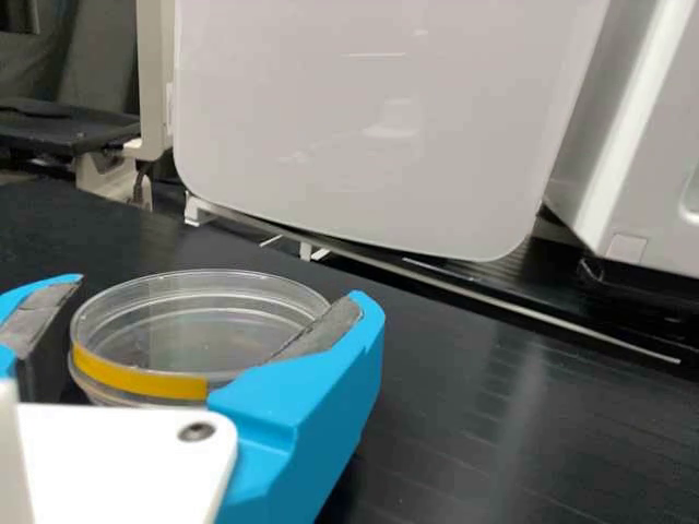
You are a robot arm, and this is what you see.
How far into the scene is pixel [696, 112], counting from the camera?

Around 243 millimetres.

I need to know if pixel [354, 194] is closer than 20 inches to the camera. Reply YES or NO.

YES.

